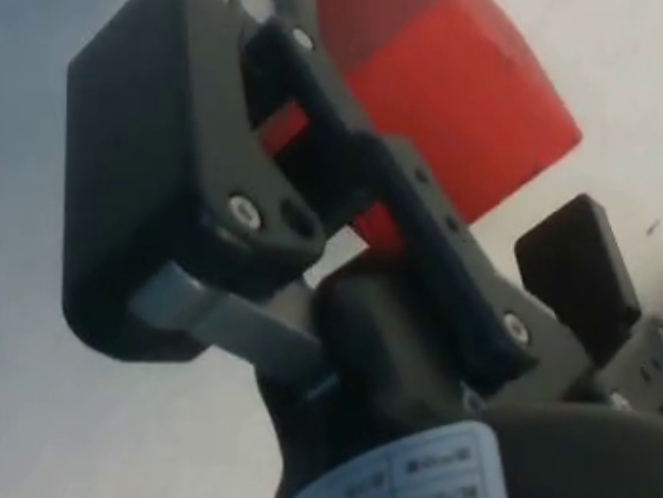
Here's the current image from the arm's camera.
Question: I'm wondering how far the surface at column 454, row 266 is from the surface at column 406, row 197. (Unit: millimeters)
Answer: Close to 15 millimeters.

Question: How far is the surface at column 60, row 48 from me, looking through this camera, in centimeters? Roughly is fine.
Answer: About 27 centimeters.

